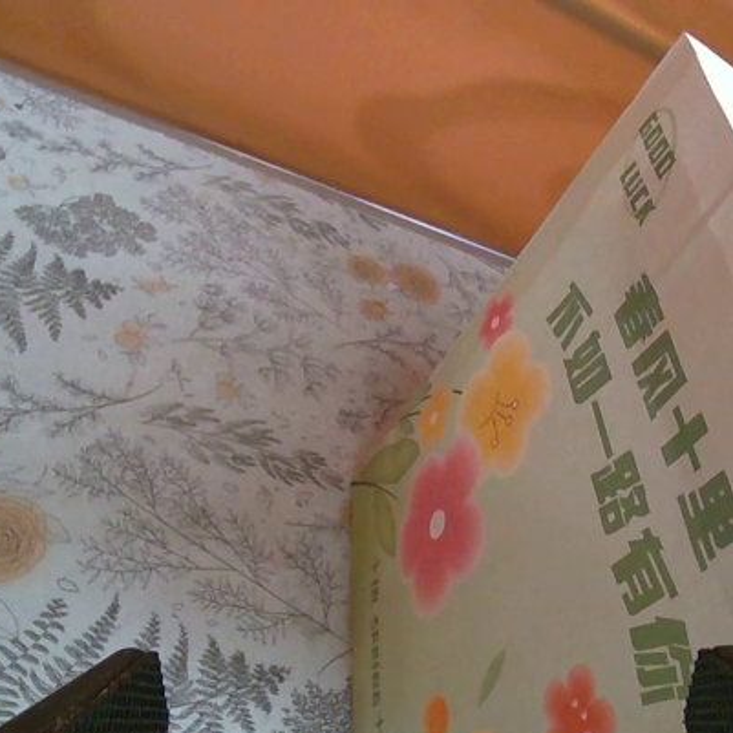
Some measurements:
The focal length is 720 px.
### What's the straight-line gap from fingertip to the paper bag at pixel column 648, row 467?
roughly 11.1 centimetres

